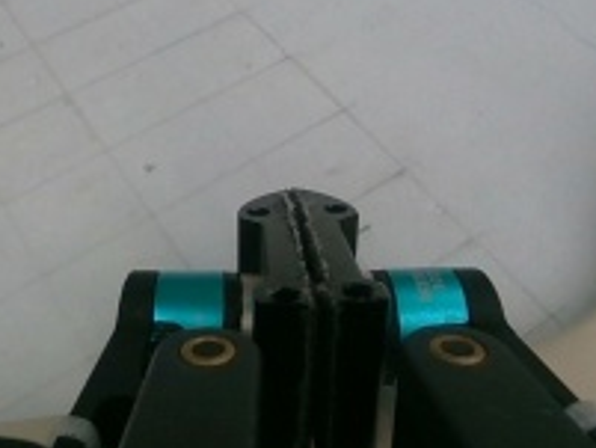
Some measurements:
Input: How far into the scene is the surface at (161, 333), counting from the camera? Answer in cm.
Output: 7.3 centimetres
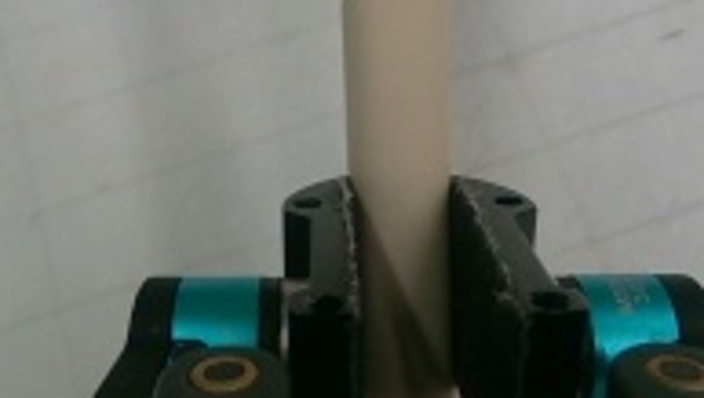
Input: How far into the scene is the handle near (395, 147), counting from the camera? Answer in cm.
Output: 9.6 centimetres
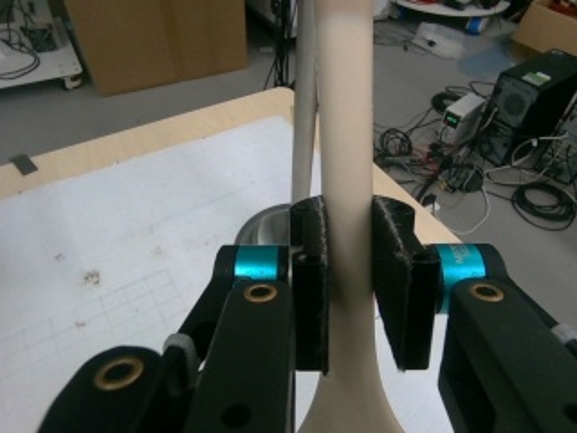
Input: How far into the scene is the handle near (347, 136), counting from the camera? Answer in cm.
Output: 9.3 centimetres
